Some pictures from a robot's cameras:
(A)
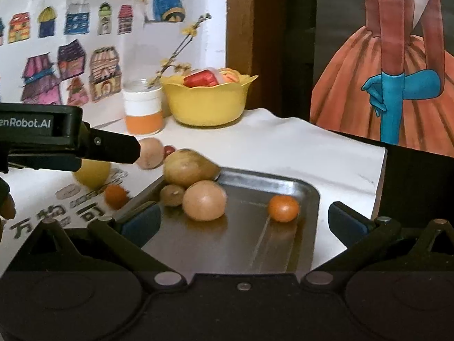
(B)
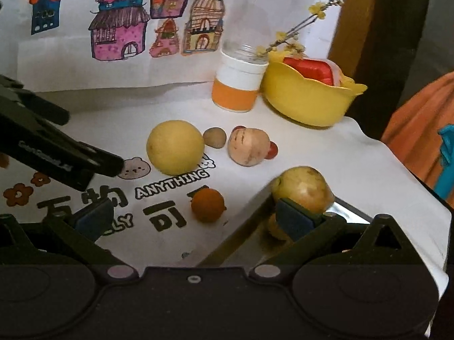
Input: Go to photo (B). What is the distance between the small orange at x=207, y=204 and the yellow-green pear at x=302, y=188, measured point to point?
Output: 89mm
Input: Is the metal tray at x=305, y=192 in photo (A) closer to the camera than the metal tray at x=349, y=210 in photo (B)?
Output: No
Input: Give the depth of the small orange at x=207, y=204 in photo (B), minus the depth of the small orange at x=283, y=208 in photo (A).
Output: -54mm
